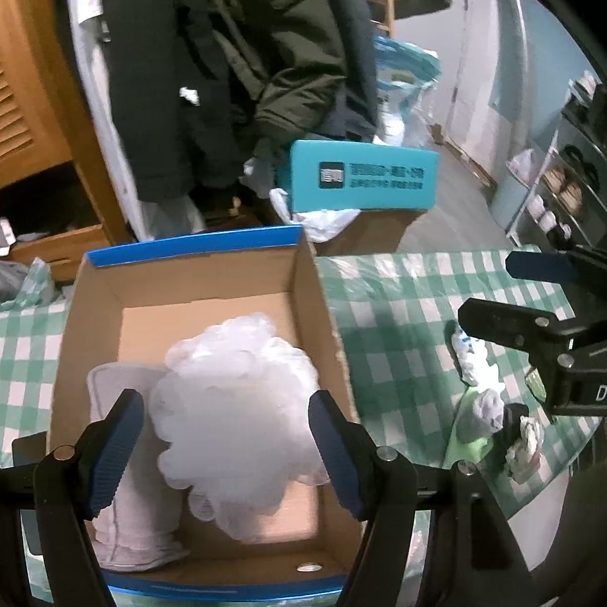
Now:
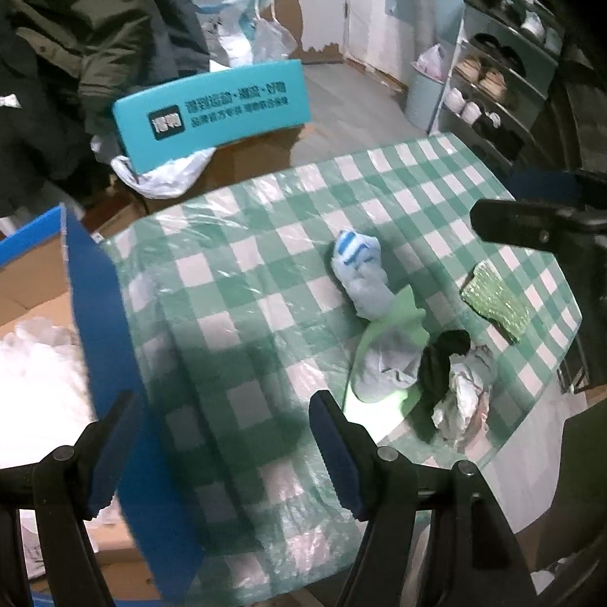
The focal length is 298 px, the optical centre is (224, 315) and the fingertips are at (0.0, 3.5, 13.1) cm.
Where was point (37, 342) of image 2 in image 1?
[274, 337]
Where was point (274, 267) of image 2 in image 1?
[416, 328]
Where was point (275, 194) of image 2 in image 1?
[420, 270]
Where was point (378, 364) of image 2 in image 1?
[479, 413]
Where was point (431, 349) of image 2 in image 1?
[509, 411]
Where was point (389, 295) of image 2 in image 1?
[486, 369]
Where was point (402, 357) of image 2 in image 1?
[494, 411]
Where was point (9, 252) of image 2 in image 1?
[220, 244]
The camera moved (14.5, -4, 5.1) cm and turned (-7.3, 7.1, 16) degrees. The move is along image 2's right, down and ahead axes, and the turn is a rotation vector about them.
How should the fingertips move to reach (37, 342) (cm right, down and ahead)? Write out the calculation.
In image 1: (274, 337)
Lens distortion: too large to triangulate
Estimated depth ≈ 18.3 cm
Right of the camera ≈ -13.4 cm
Down from the camera ≈ 1.9 cm
Offset = (right, down, depth) − fingertips = (-13.4, 1.9, 18.3) − (0.0, 3.5, 13.1) = (-13.4, -1.6, 5.2) cm
Between the fingers? no
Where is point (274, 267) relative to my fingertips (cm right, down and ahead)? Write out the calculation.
In image 1: (416, 328)
Lens distortion: too large to triangulate
Estimated depth ≈ 29.7 cm
Right of the camera = (x − centre x) × depth ÷ focal length = (274 − 224) × 29.7 ÷ 298 = 5.0 cm
Down from the camera = (y − centre y) × depth ÷ focal length = (267 − 315) × 29.7 ÷ 298 = -4.8 cm
Offset = (right, down, depth) − fingertips = (5.0, -4.8, 29.7) − (0.0, 3.5, 13.1) = (5.0, -8.3, 16.6) cm
Between the fingers? no
